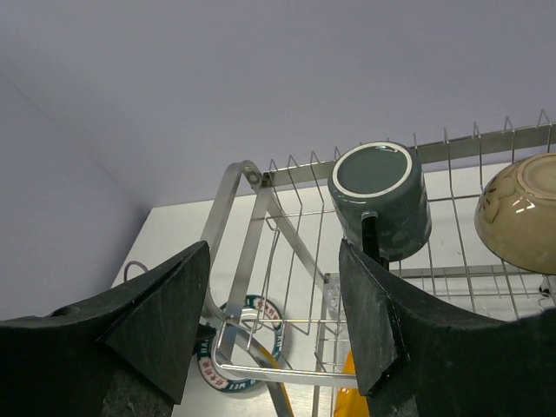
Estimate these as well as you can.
(1) Let me know the length of the mug located at <377, 180>.
A: 7.0 inches
B: 4.5 inches
Solution: B
(2) Please report the distance between the lens and the rack.
A: 91.1 inches
B: 19.6 inches
C: 54.5 inches
D: 32.7 inches
Solution: B
(3) Is the mug located at <377, 180>'s width bigger than 1.5 inches?
A: Yes
B: No
Solution: A
(4) How long would a straight line from the mug located at <377, 180> to the beige bowl located at <516, 208> be?
A: 10.3 inches
B: 6.7 inches
C: 4.4 inches
Solution: C
(5) How far back from the lens is the mug located at <377, 180>?
A: 11.5 inches
B: 20.4 inches
Solution: A
